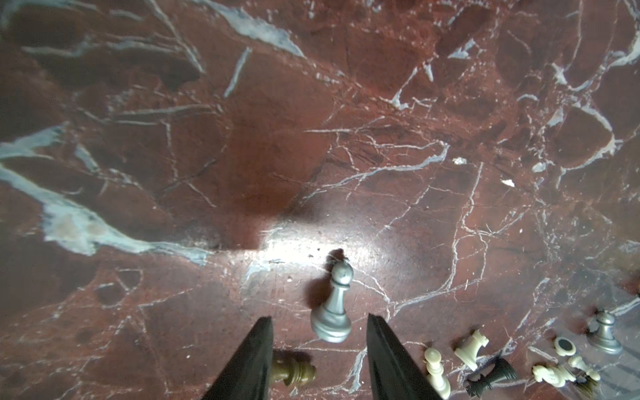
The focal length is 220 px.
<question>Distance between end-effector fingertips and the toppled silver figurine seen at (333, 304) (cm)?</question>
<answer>The separation between the fingertips and the toppled silver figurine seen at (333, 304) measures 5.0 cm.</answer>
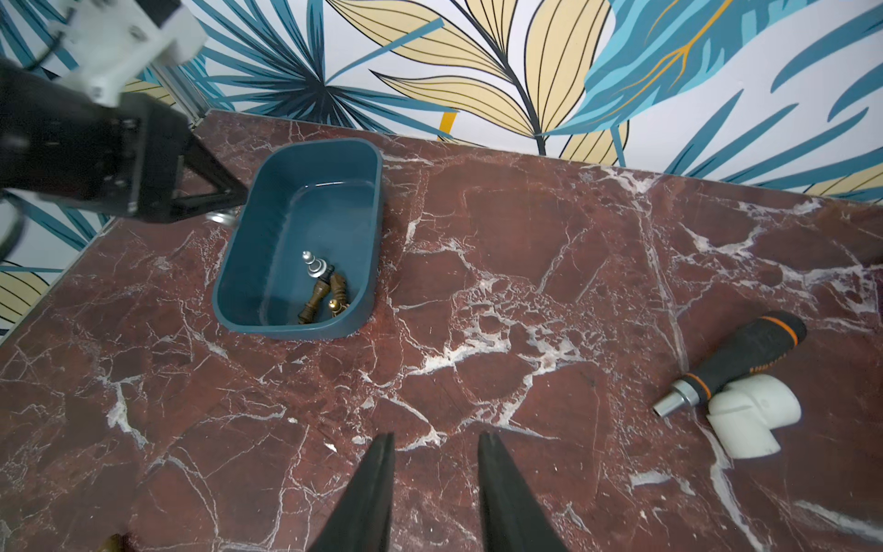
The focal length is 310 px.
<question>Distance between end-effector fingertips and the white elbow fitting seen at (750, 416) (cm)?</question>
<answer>The separation between the fingertips and the white elbow fitting seen at (750, 416) measures 30.5 cm.</answer>
